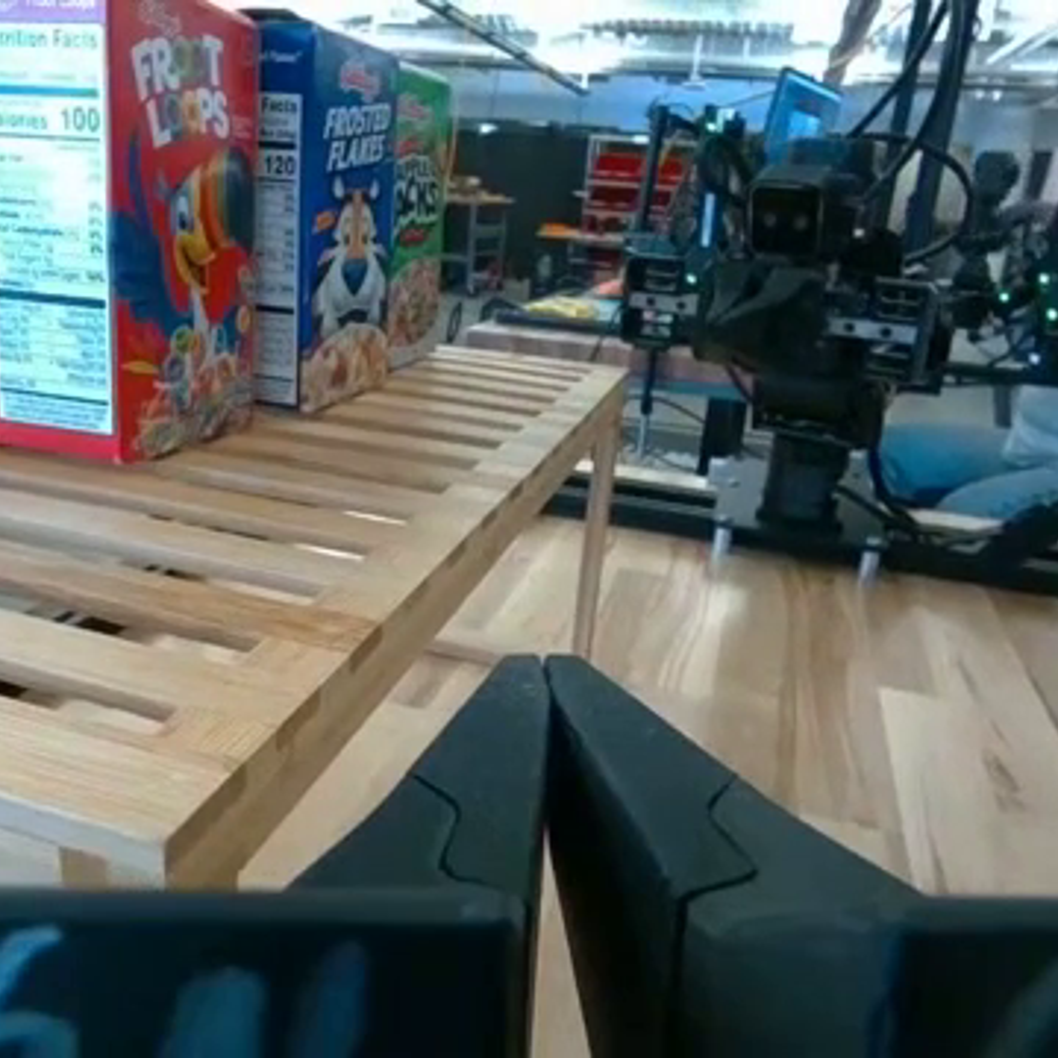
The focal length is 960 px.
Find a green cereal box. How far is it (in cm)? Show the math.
Pixel: (421, 113)
Endpoints: (415, 357), (425, 72)
Span in the image = sqrt((425 - 415)^2 + (357 - 72)^2) = 285 px
Real span ≈ 11.8 cm
Distance from the camera = focal length * real span / span in the image = 960 * 11.8 / 285 = 39.7 cm
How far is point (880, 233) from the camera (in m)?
0.602
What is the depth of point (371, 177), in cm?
33.7
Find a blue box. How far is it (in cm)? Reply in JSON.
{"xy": [324, 136], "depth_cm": 30.1}
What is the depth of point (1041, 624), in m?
0.635
